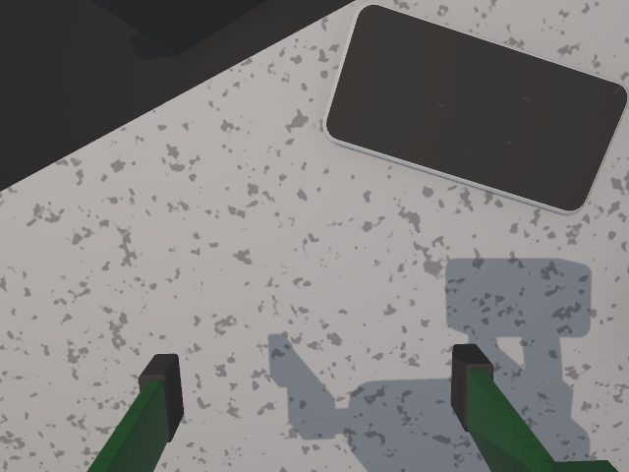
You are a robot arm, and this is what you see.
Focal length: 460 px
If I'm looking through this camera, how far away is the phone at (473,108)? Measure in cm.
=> approximately 24.0cm
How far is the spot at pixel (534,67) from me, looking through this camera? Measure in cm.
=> approximately 23.5cm
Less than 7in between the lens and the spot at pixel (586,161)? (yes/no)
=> no
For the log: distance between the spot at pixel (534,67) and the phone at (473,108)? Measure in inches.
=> approximately 1.4in
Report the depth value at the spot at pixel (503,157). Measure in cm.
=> approximately 24.5cm
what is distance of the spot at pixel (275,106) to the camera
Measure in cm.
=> approximately 24.8cm
